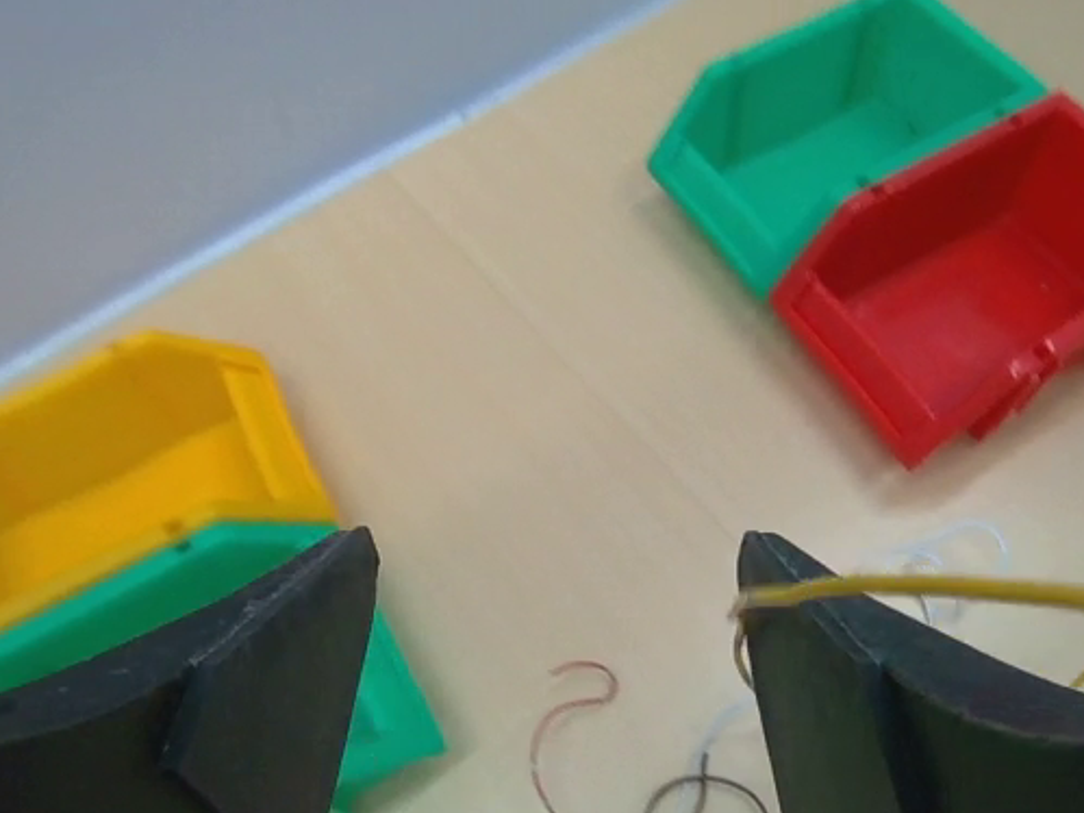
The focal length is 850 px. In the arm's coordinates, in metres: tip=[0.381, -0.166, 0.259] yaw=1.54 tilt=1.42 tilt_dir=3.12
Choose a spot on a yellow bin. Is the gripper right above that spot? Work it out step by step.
Yellow bin: pixel (33, 496)
Going straight down, the gripper lands at: (623, 790)
Offset right in the picture ≈ -0.302 m
Offset up in the picture ≈ 0.145 m
Picture right, in the arm's axes = (cos(yaw), sin(yaw)) = (cos(1.54), sin(1.54)) = (0.031, 1.000)
Picture up, in the arm's axes = (-sin(yaw), cos(yaw)) = (-1.000, 0.031)
Move = offset right × picture right + offset up × picture up = -0.302 × (0.031, 1.000) + 0.145 × (-1.000, 0.031) = (-0.154, -0.298) m
New position = tip + move = (0.381, -0.166) + (-0.154, -0.298) = (0.227, -0.464) m
Length of the move = √((-0.154)² + (-0.298)²) = 0.335 m
Lined up (within 0.02 m)? 0.335 ≥ 0.02, so no
